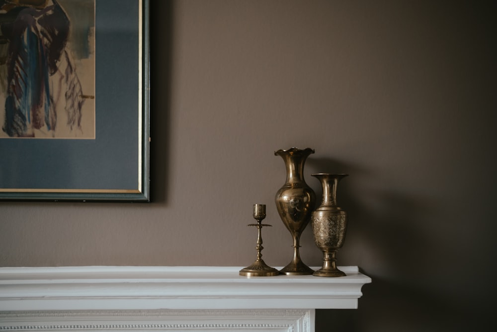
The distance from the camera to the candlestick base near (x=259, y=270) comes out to 1.35 meters.
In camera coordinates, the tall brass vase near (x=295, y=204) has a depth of 1.37 meters.
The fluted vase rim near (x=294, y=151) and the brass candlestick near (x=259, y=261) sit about 0.23 meters from each other.
